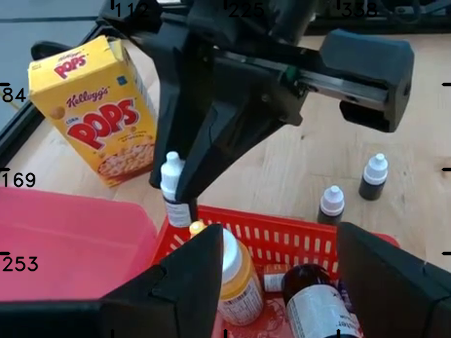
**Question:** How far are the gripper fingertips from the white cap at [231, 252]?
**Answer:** The distance separating the white cap at [231, 252] from the fingertips is 0.051 m.

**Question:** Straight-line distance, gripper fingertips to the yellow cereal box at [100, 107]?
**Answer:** The straight-line distance between the gripper tips and the yellow cereal box at [100, 107] is 0.204 m.

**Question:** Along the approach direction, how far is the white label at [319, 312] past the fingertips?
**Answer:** The axial distance from the jaws to the white label at [319, 312] is 0.043 m.

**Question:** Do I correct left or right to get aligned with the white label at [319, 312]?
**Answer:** In this image, the white label at [319, 312] sits on the gripper's right.

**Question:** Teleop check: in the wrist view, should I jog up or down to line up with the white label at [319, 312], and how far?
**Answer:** Seen from the wrist camera, the white label at [319, 312] sits off the gripper axis vertically, at 0.074 m down.

